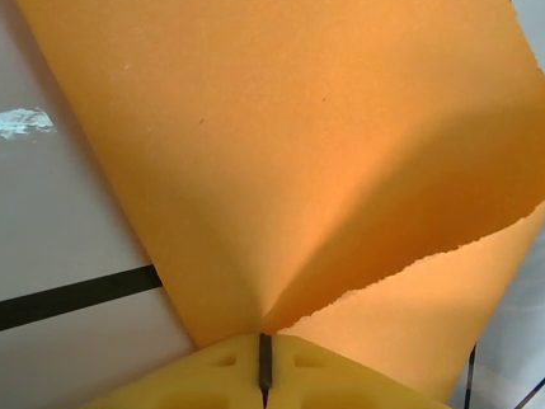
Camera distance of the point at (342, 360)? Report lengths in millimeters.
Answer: Maybe 81mm.
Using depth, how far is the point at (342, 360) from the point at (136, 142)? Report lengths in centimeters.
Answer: About 4.6cm apart.
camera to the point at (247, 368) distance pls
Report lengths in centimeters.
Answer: Roughly 7.8cm.
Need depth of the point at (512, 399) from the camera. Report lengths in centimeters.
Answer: That's 21.0cm.
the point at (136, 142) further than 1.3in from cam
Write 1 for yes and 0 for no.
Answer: 1
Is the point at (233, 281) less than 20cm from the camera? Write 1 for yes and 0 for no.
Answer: 1
